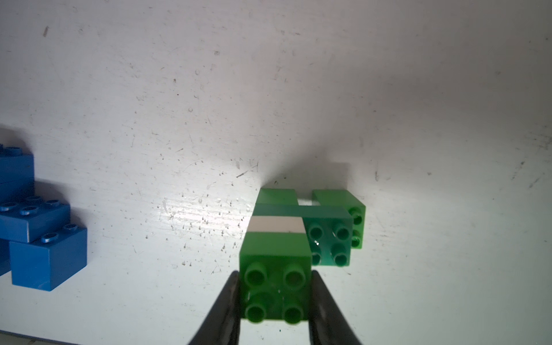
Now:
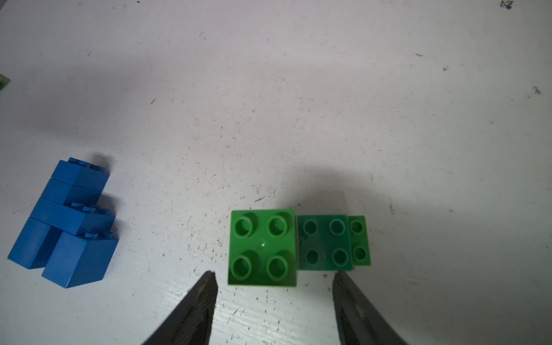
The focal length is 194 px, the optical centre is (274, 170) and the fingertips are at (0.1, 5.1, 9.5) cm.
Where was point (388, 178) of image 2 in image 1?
[379, 144]
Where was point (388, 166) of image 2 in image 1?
[381, 130]
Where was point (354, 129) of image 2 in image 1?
[350, 82]
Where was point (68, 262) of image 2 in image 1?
[37, 269]
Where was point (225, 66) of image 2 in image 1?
out of view
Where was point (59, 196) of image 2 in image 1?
out of view
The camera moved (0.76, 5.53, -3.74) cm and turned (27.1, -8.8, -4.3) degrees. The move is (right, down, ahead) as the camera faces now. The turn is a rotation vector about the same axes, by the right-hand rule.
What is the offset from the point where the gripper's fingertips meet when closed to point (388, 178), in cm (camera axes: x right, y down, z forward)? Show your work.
In image 1: (379, 144)
Lens distortion: small
Without the rotation = (379, 144) rotated by (-27.1, 8.8, 4.3) degrees = (429, 252)
Shift in y = 252 - 178 = 74 px
Pixels from centre = 252 - 170 = 82 px
Depth = (focal length * move down - pixels from centre * move ahead) / shift = (194 * 5.53 - 82 * (-3.74)) / 74 = (1072.82 - (-306.68)) / 74 = 1379.5 / 74 = 18.6 cm
Right of the camera = (x - centre x) * depth / focal length = (388 - 274) * 18.6 / 194 = 10.9 cm
Down from the camera = (y - centre y) * depth / focal length = (178 - 170) * 18.6 / 194 = 0.8 cm
Offset = (right, down, depth) - fingertips = (10.9, 0.8, 18.6) - (0.1, 5.1, 9.5) = (10.8, -4.3, 9.1) cm
Would the fingertips close on that exact spot? no
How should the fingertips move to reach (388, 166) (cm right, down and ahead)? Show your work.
In image 1: (381, 130)
Lens distortion: small
Without the rotation = (381, 130) rotated by (-27.1, 8.8, 4.3) degrees = (427, 235)
Shift in y = 235 - 166 = 69 px
Pixels from centre = 235 - 170 = 65 px
Depth = (focal length * move down - pixels from centre * move ahead) / shift = (194 * 5.53 - 65 * (-3.74)) / 69 = (1072.82 - (-243.1)) / 69 = 1315.92 / 69 = 19.1 cm
Right of the camera = (x - centre x) * depth / focal length = (388 - 274) * 19.1 / 194 = 11.2 cm
Down from the camera = (y - centre y) * depth / focal length = (166 - 170) * 19.1 / 194 = -0.4 cm
Offset = (right, down, depth) - fingertips = (11.2, -0.4, 19.1) - (0.1, 5.1, 9.5) = (11.1, -5.5, 9.6) cm
Would the fingertips close on that exact spot? no
